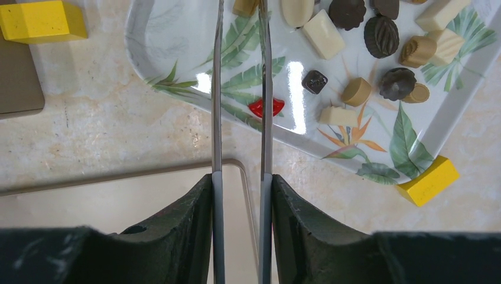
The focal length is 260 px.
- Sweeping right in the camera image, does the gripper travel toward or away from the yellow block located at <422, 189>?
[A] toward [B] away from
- A
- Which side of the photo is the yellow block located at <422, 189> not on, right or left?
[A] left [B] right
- A
